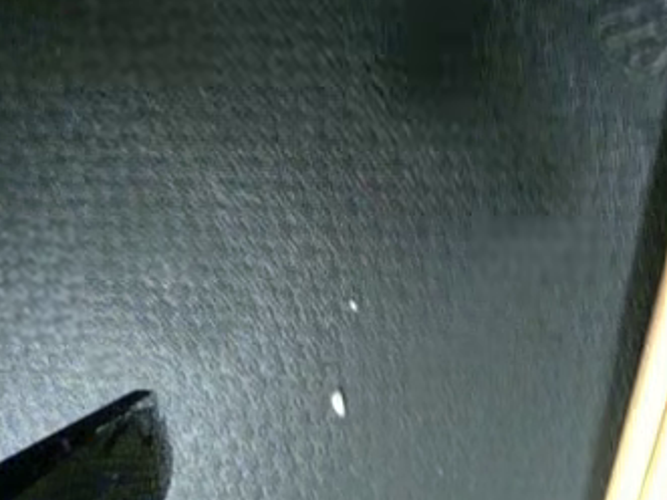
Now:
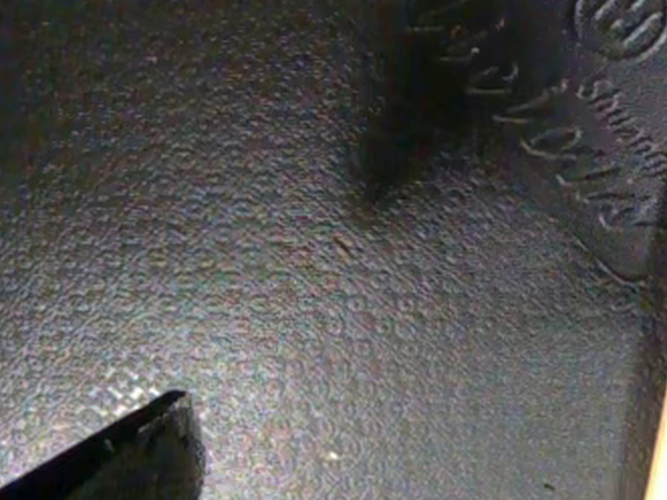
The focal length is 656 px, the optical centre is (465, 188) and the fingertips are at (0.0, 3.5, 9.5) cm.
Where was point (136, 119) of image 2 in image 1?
out of view
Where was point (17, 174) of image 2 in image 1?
[54, 8]
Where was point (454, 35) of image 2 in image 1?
out of view
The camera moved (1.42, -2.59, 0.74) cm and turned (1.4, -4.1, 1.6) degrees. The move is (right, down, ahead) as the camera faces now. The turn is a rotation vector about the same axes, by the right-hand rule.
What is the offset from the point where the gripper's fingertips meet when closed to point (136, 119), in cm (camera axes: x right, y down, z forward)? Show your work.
In image 1: out of view, so can't triangulate
Depth ≈ 11.3 cm
Right of the camera = (x − centre x) × depth ÷ focal length = (136 − 465) × 11.3 ÷ 656 = -5.7 cm
Down from the camera = (y − centre y) × depth ÷ focal length = (119 − 188) × 11.3 ÷ 656 = -1.2 cm
Offset = (right, down, depth) − fingertips = (-5.7, -1.2, 11.3) − (0.0, 3.5, 9.5) = (-5.7, -4.7, 1.8) cm
Would closing now pinch that exact spot? no
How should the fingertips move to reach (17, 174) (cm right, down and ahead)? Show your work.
In image 1: (54, 8)
Lens distortion: small
With the camera's turn undone = (54, 8) rotated by (-1.4, 4.1, -1.6) degrees = (115, 42)
Disparity in y = 42 − 174 = -132 px
Pixels from centre = 42 − 188 = -146 px
Depth = (focal length × move down − pixels from centre × move ahead) ÷ disparity = (656 × (-2.59) − (-146) × 0.74) ÷ (-132) = (-1699.04 − (-108.04)) ÷ (-132) = -1591 ÷ (-132) = 12.1 cm
Right of the camera = (x − centre x) × depth ÷ focal length = (17 − 465) × 12.1 ÷ 656 = -8.3 cm
Down from the camera = (y − centre y) × depth ÷ focal length = (174 − 188) × 12.1 ÷ 656 = -0.3 cm
Offset = (right, down, depth) − fingertips = (-8.3, -0.3, 12.1) − (0.0, 3.5, 9.5) = (-8.3, -3.8, 2.6) cm
Would closing now pinch that exact spot? no
